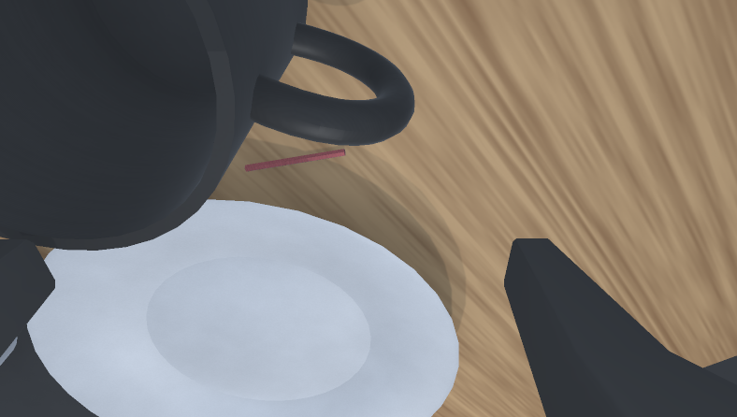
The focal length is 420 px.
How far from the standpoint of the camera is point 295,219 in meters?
0.17

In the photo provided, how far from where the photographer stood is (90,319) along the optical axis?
220 mm

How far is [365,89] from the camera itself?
0.16 m

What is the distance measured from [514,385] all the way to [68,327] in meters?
0.26

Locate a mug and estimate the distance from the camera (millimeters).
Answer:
[144, 99], 141 millimeters

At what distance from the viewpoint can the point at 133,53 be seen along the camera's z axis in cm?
15.2

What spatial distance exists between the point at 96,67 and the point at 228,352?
6.85 inches

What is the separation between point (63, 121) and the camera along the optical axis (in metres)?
0.11

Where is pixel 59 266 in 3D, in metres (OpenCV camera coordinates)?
(-0.137, 0.026, 0.188)

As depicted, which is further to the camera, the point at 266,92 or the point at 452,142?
the point at 452,142

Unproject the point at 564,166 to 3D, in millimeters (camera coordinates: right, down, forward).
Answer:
(86, -18, 181)

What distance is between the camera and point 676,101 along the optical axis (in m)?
0.16

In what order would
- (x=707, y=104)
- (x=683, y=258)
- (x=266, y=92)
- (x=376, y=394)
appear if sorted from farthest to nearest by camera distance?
1. (x=376, y=394)
2. (x=683, y=258)
3. (x=707, y=104)
4. (x=266, y=92)

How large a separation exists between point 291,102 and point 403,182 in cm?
10.9

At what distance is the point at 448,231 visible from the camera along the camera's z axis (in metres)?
0.20

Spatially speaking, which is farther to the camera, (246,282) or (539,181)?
(246,282)

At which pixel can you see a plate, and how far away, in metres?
(247, 327), 0.238 metres

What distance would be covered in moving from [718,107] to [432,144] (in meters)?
0.12

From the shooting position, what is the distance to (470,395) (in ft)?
0.92
